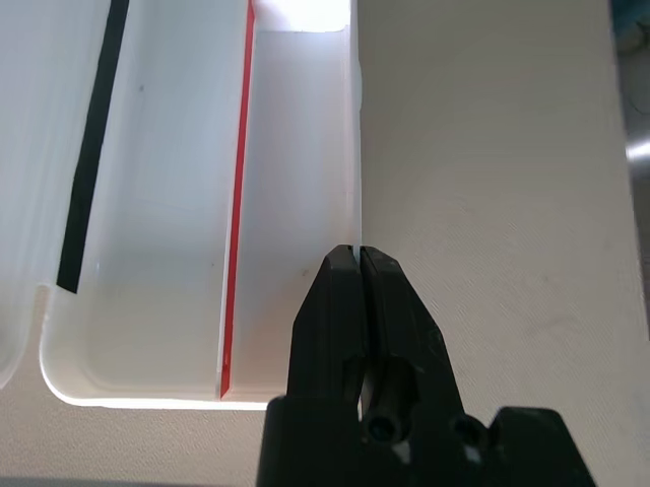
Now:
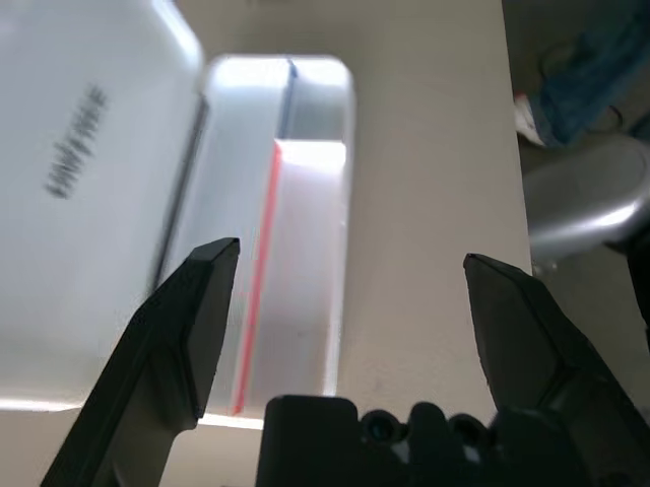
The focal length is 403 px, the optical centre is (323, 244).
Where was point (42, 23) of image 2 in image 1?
out of view
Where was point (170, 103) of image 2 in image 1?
out of view
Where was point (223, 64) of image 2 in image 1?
out of view
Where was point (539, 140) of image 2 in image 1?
hidden
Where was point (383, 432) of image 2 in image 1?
on the gripper
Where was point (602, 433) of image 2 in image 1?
on the gripper
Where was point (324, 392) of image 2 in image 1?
hidden
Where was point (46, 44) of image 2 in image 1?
out of view
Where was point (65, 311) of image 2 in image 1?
out of view
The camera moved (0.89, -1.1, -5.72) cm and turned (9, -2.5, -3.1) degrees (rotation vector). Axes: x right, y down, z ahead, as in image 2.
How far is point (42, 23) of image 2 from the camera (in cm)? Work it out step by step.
Same point in image 1: out of view, so can't triangulate
Estimated depth ≈ 15.3 cm
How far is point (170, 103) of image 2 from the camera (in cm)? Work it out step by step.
Same point in image 1: out of view, so can't triangulate
Estimated depth ≈ 21.4 cm
